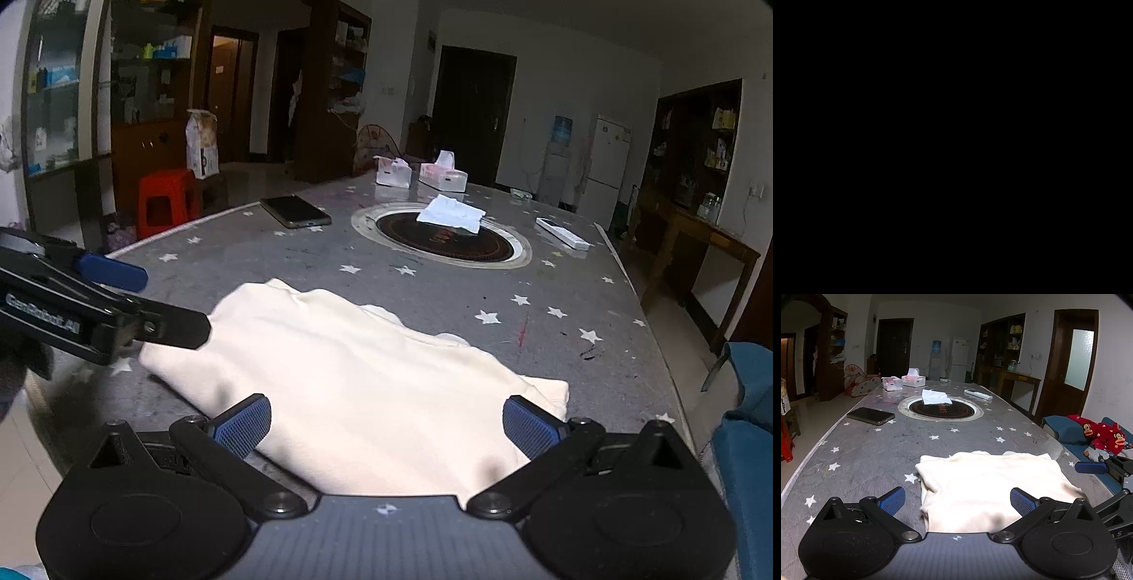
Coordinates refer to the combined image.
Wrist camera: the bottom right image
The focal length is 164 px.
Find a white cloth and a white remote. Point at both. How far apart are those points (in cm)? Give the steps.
White cloth: at (935, 397), depth ≈ 66.6 cm
White remote: at (978, 394), depth ≈ 78.2 cm
Difference across the image ≈ 20.6 cm
Depth difference = 78.2 - 66.6 = 11.6 cm
Distance = √(difference across the image² + depth difference²) = √(20.6² + 11.6²) = 23.6 cm
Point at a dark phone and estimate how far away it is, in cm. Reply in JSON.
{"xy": [871, 416], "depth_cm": 42.7}
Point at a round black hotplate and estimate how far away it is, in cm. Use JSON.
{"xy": [941, 409], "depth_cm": 57.2}
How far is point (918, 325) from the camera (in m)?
3.627
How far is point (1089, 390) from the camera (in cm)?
139.8
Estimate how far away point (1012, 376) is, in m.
2.102
